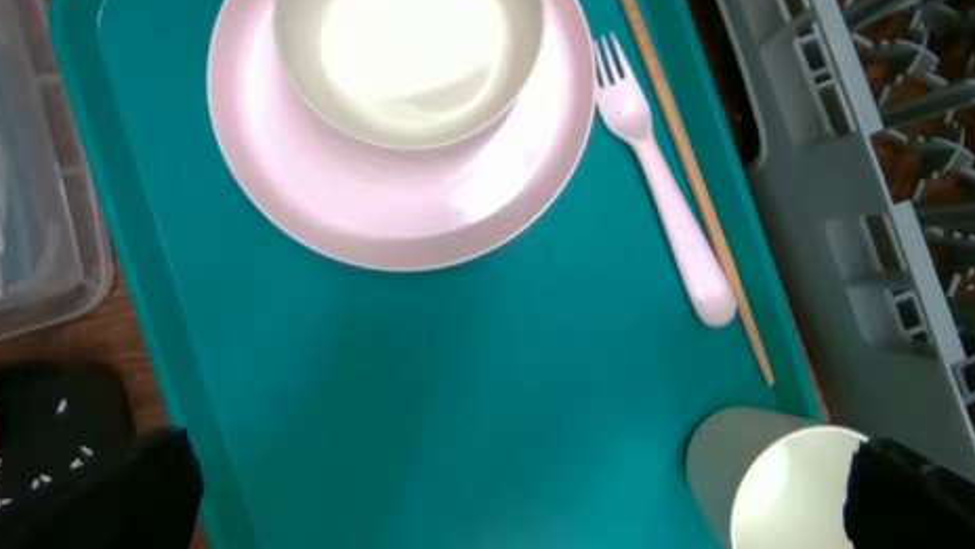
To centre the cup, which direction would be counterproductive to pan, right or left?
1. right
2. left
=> 2. left
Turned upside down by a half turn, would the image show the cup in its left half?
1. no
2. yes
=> 2. yes
